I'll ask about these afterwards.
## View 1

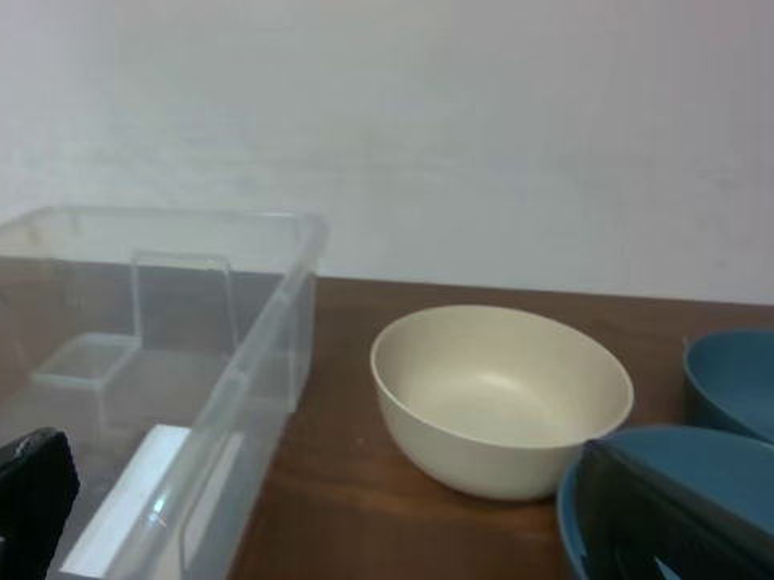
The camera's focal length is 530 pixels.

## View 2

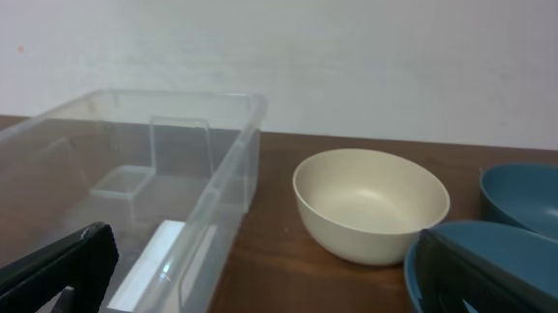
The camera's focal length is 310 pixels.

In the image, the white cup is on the right.
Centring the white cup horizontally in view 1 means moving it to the left.
